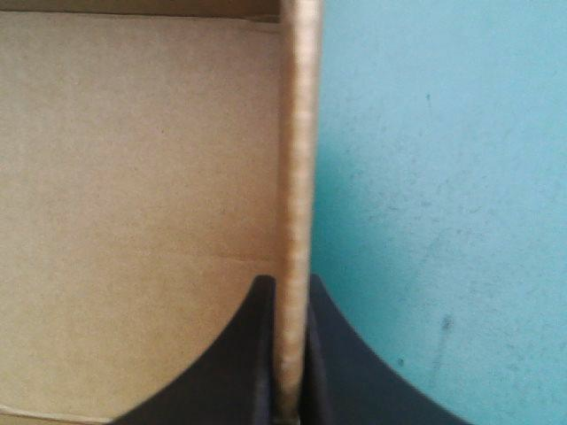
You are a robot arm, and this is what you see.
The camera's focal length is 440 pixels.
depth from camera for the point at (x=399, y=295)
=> about 0.281 m
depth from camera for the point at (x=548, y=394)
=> about 0.264 m
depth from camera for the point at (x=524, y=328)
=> about 0.269 m
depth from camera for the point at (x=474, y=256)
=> about 0.276 m
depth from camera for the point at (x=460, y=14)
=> about 0.281 m
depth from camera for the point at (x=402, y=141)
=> about 0.285 m
